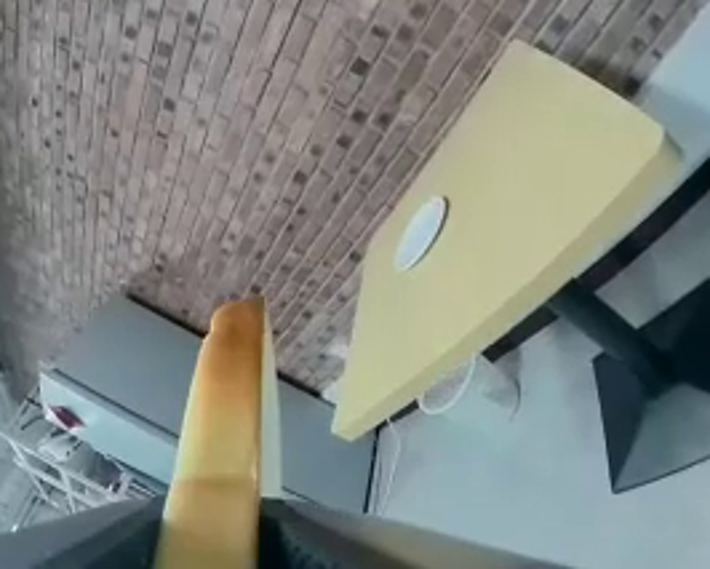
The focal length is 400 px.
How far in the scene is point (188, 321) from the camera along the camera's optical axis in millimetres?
1898

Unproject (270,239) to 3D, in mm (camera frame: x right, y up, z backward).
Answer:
(-304, 172, -1482)

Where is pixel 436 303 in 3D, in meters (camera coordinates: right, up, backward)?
(0.122, -0.027, -0.627)

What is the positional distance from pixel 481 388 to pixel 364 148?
2.768 feet

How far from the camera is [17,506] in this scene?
396.5cm

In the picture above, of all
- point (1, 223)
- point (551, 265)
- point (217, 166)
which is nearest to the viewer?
point (551, 265)

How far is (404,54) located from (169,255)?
1.188m

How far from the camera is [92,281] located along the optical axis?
5.937 feet

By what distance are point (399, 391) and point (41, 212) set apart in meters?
1.866

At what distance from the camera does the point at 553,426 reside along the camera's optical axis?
48.97 inches

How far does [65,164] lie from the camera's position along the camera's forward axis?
4.366ft

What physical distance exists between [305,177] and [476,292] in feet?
2.917

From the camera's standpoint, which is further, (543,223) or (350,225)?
(350,225)

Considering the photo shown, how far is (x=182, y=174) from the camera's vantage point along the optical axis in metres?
1.331

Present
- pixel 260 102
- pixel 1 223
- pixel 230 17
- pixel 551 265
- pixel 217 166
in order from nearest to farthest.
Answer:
1. pixel 551 265
2. pixel 230 17
3. pixel 260 102
4. pixel 217 166
5. pixel 1 223

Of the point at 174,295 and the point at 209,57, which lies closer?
the point at 209,57

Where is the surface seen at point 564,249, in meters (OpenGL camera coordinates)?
(0.215, 0.036, -0.422)

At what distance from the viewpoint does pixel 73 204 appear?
4.827 ft

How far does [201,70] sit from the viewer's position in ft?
3.542

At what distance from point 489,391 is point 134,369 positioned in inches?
55.48

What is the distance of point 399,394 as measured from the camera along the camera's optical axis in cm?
60.0

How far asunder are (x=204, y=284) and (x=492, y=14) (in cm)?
143.1

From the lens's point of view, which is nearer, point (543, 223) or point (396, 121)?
point (543, 223)
